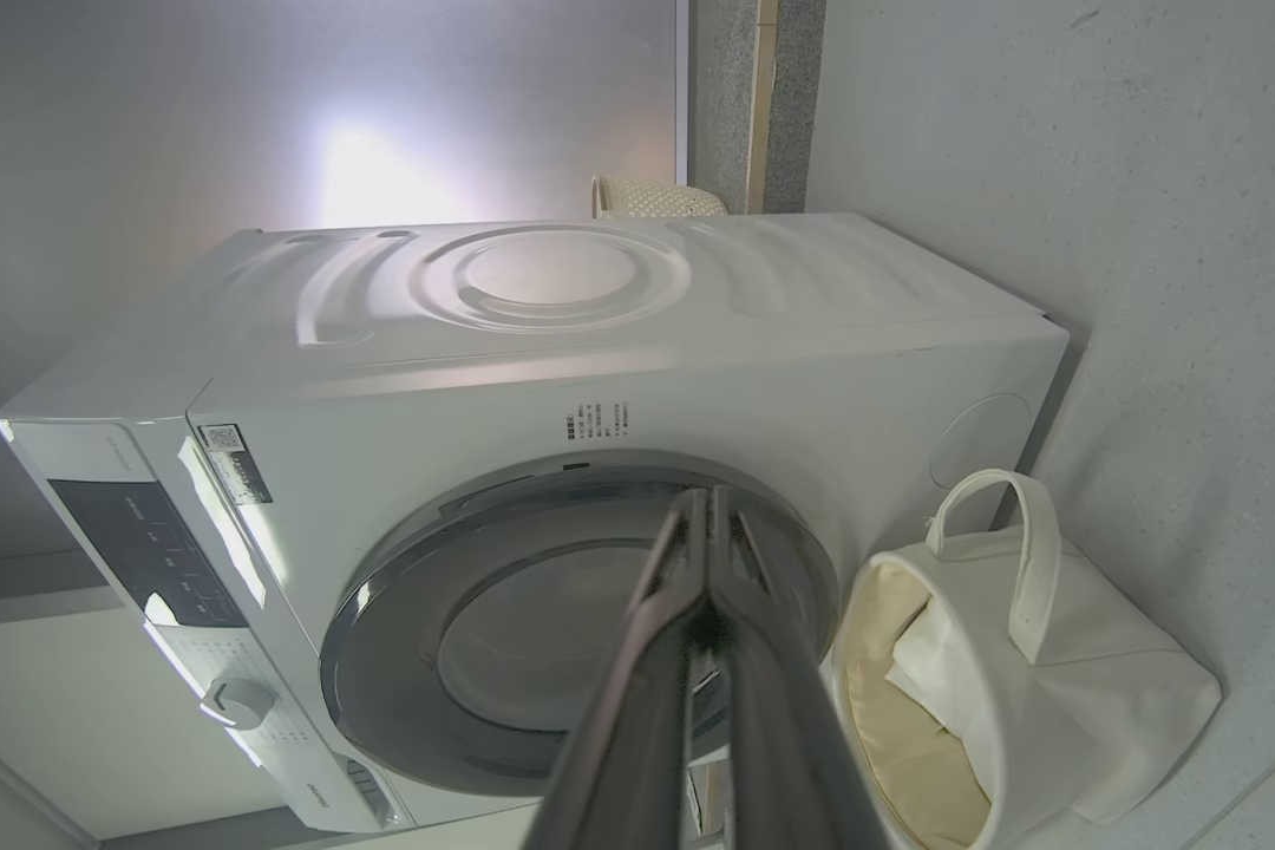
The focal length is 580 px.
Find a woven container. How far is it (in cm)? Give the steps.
Pixel: (651, 198)
Edges: (592, 196), (717, 196)
Span in the image = 717 − 592 = 125 px
True span ≈ 20.1 cm
Depth = focal length × true span / span in the image = 580 × 20.1 / 125 = 93.3 cm
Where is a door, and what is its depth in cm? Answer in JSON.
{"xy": [407, 661], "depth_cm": 48.4}
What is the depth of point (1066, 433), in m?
0.521
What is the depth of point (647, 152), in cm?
109.5
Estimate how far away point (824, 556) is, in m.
0.500
